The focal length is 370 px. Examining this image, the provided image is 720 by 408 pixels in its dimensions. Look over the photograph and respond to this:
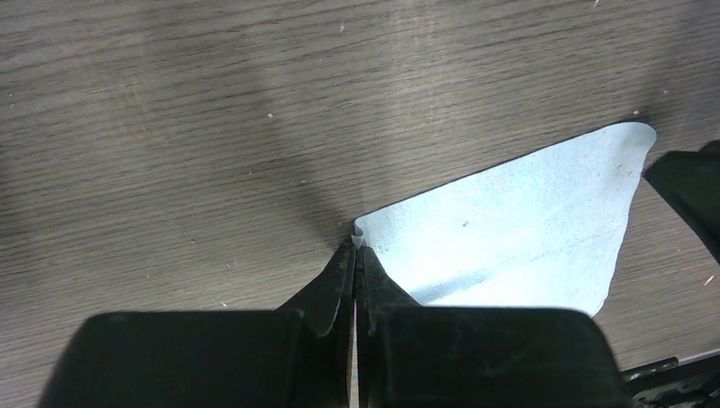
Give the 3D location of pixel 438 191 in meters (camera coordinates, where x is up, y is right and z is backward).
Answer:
(0.006, 0.030, -0.142)

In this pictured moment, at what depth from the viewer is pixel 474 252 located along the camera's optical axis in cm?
16.6

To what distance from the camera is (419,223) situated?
149mm

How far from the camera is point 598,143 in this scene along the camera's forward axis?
0.145 m

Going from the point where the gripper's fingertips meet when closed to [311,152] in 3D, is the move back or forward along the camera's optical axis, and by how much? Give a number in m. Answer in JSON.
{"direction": "back", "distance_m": 0.028}

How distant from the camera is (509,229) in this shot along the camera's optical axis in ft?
0.534

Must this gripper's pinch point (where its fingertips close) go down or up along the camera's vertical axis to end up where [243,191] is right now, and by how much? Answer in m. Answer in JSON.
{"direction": "up", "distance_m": 0.023}

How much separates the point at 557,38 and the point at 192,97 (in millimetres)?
114

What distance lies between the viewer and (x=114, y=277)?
5.28 inches

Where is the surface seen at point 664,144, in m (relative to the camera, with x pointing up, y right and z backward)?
(0.026, 0.128, -0.153)

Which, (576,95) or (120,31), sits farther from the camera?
(576,95)

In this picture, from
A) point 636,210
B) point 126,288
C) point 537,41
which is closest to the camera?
point 537,41

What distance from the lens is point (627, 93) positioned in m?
0.134

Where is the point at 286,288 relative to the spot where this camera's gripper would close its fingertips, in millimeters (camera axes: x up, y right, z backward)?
(-17, -29, -6)

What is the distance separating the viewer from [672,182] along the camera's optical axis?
131mm

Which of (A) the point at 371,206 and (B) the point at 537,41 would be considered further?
(A) the point at 371,206

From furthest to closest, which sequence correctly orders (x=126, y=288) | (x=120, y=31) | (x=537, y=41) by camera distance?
1. (x=126, y=288)
2. (x=537, y=41)
3. (x=120, y=31)

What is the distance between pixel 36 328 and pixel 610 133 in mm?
236

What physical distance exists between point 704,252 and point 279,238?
0.784 ft

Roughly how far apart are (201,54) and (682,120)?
7.08 inches

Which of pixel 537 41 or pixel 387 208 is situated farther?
pixel 387 208

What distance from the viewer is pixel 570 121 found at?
0.136 meters

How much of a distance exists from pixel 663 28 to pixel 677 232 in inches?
4.74

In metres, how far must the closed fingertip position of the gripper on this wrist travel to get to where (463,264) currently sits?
0.055

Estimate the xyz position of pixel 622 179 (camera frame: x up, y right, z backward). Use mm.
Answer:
(12, 116, -160)

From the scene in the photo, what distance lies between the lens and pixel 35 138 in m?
0.101

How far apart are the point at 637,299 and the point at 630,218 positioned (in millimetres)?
80
